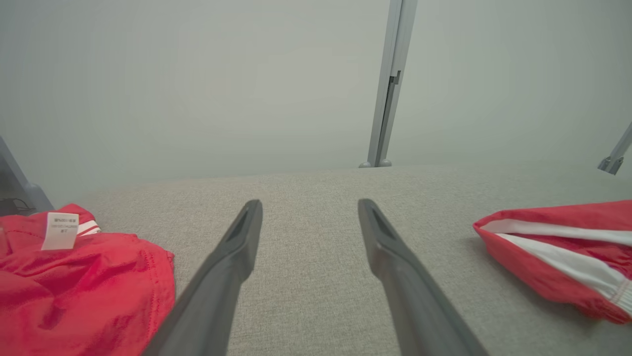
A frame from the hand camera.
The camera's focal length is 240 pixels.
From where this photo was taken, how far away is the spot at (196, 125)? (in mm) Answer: 630 millimetres
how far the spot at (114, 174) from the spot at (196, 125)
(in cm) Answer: 28.2 centimetres
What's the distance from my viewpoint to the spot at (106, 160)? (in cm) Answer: 63.6 centimetres
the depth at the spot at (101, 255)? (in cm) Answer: 20.1 centimetres
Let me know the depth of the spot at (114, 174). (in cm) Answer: 66.0 centimetres
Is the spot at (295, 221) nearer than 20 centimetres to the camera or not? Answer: no
